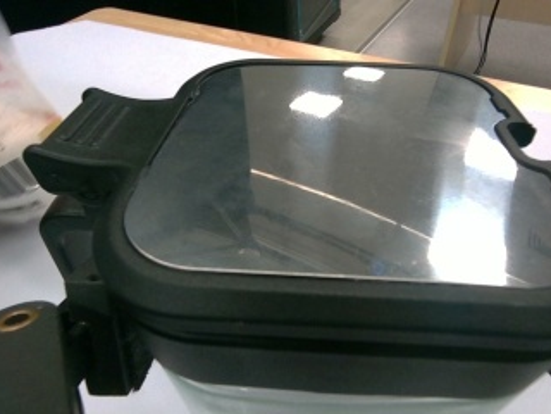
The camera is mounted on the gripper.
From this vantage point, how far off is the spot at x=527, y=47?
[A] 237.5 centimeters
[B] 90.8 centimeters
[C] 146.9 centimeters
[C] 146.9 centimeters

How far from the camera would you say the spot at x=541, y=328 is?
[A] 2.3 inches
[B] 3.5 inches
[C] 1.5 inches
[A] 2.3 inches

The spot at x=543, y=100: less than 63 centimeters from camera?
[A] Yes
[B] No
[A] Yes

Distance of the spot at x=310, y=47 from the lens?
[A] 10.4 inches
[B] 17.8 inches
[B] 17.8 inches

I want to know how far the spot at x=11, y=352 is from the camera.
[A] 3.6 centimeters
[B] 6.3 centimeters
[B] 6.3 centimeters

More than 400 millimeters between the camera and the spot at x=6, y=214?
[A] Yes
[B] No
[B] No

